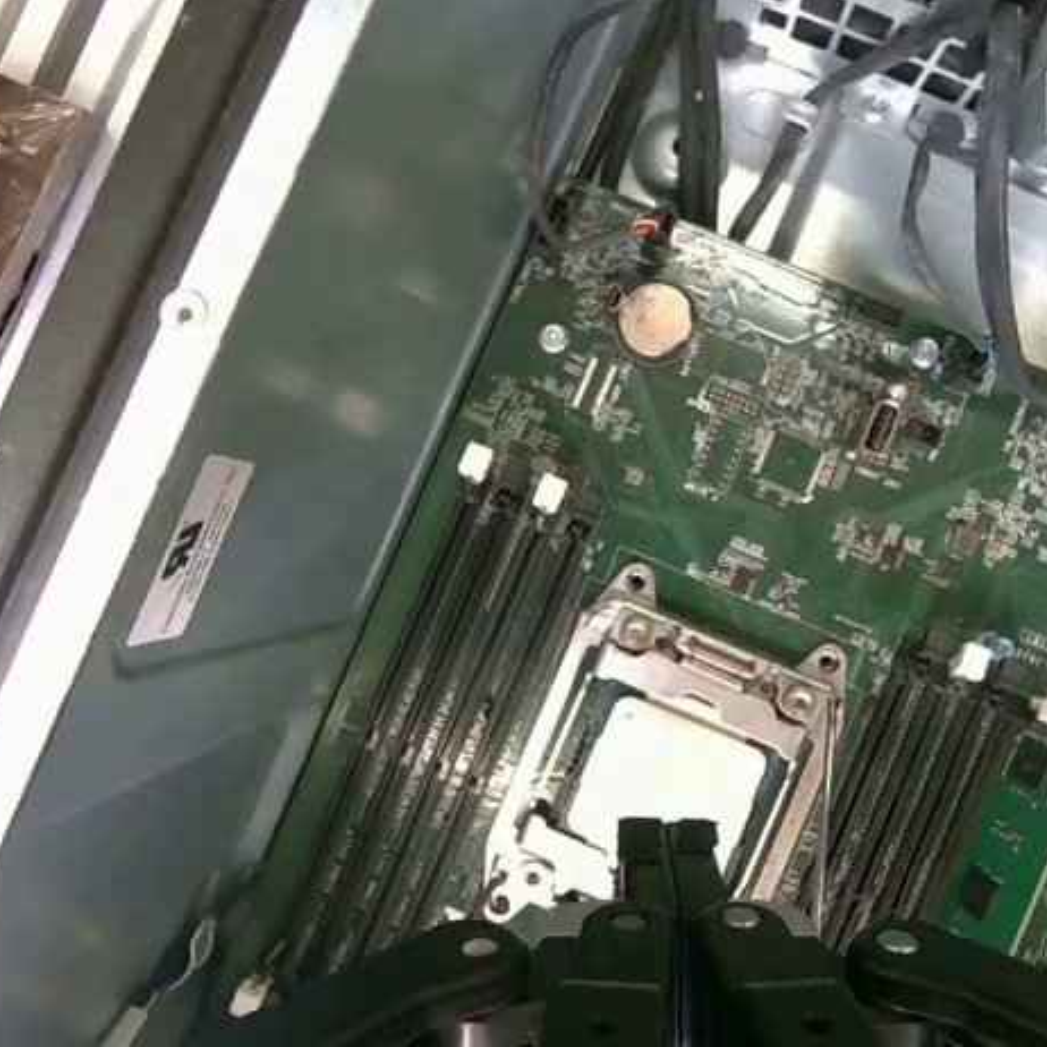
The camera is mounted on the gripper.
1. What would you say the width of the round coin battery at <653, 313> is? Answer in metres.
0.021 metres or so.
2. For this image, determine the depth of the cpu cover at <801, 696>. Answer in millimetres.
I'd say 233 millimetres.
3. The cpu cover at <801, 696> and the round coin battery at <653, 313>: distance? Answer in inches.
The distance is about 4.2 inches.
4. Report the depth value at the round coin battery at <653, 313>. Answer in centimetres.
It's 24.0 centimetres away.
